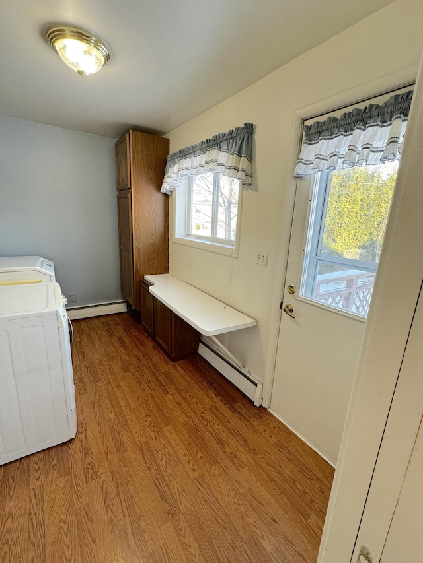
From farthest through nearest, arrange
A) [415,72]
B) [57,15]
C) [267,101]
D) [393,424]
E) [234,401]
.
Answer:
[234,401]
[267,101]
[57,15]
[415,72]
[393,424]

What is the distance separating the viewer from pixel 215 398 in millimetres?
2064

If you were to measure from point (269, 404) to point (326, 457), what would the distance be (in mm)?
484

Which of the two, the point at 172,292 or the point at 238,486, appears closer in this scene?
the point at 238,486

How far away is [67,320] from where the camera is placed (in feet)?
5.31

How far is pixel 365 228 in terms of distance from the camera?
1.29 meters

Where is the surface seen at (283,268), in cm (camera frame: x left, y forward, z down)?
(-48, 169, -8)

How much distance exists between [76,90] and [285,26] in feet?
5.45

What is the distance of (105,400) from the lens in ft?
6.55

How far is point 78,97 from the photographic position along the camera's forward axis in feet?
6.98

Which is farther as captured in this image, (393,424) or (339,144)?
(339,144)

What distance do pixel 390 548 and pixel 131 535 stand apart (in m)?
1.19

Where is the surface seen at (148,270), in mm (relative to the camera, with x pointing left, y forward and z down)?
(780, 3121, -131)

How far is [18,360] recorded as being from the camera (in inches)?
53.3

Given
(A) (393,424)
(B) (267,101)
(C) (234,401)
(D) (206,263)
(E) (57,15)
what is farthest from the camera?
(D) (206,263)

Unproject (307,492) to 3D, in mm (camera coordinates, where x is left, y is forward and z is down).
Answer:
(-527, 1385, 1156)

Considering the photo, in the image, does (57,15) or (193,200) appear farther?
(193,200)

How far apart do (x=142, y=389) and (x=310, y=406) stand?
132 cm

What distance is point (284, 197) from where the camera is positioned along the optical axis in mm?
1613

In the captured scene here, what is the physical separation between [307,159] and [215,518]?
194cm

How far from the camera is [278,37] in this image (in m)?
1.32

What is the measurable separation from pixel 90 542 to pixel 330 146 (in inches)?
86.7

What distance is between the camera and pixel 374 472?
0.49 meters
